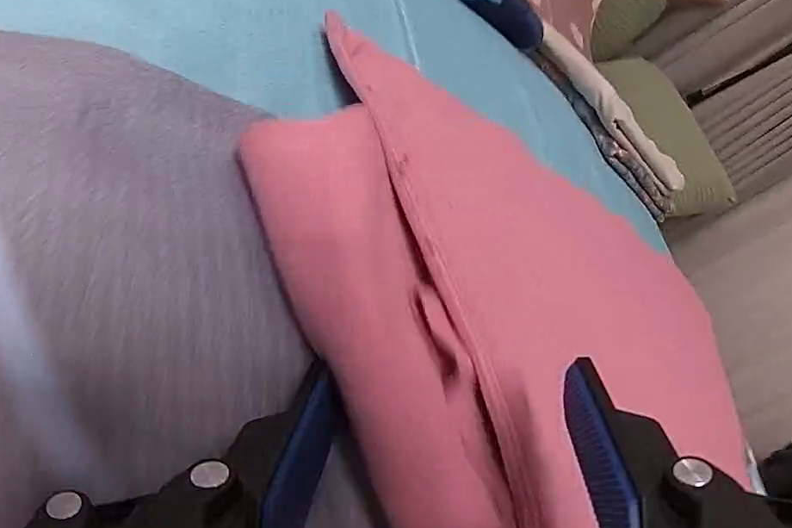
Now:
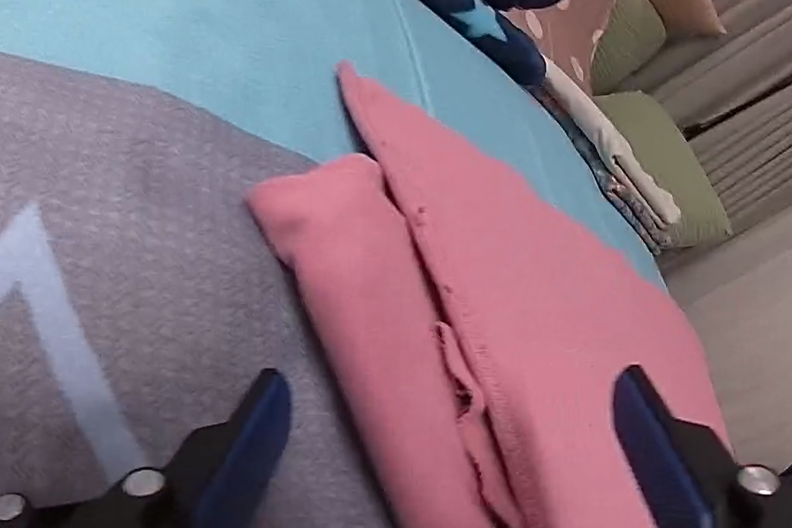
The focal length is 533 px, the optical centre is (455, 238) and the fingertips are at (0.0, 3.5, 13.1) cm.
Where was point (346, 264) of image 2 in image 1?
[326, 218]
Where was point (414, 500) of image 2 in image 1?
[400, 483]
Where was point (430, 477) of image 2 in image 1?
[417, 457]
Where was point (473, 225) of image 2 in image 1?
[464, 188]
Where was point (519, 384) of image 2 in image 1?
[515, 358]
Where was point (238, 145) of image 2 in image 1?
[201, 105]
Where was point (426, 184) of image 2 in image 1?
[412, 145]
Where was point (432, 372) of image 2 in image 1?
[416, 338]
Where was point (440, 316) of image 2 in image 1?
[423, 276]
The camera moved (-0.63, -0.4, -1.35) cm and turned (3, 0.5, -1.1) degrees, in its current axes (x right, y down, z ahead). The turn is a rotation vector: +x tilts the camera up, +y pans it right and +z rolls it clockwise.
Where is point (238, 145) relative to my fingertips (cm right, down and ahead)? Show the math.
Match in image 1: (201, 105)
Lens distortion: too large to triangulate
Estimated depth ~ 14.5 cm
Right of the camera ~ -6.4 cm
Down from the camera ~ -2.7 cm
Offset = (right, down, depth) - fingertips = (-6.4, -2.7, 14.5) - (0.0, 3.5, 13.1) = (-6.4, -6.2, 1.4) cm
Would closing now pinch that exact spot? no
